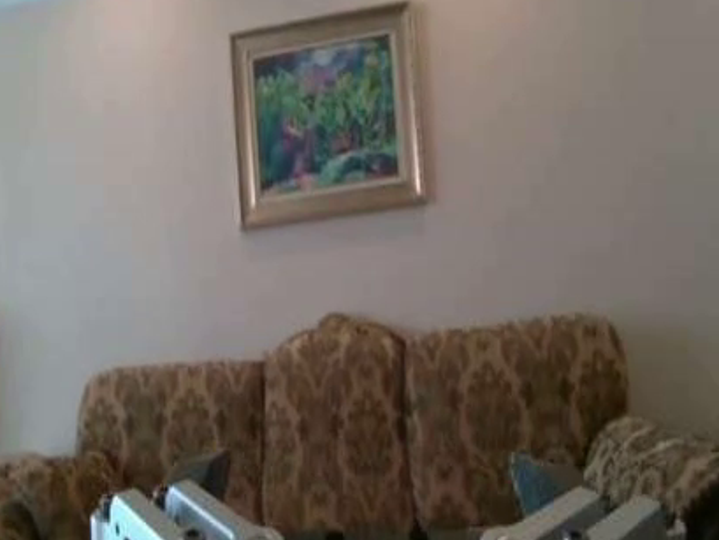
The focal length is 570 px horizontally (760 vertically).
Query: Range to the spot at (484, 222) (feet)? A rough figure will do.
Result: 8
Query: Range to the spot at (85, 373) (feet)? A rough figure will do.
Result: 8
Query: Range to the spot at (621, 120) (feet)? A rough figure will do.
Result: 8
Query: Range to the spot at (517, 43) (feet)? A rough figure will do.
Result: 8
Query: Range to the spot at (180, 81) (feet)? A rough figure will do.
Result: 8
Query: Range to the spot at (243, 115) (feet)? A rough figure will do.
Result: 8
Query: From where this photo was taken, how far away is the spot at (392, 132) (feet)? A rough figure will do.
Result: 8
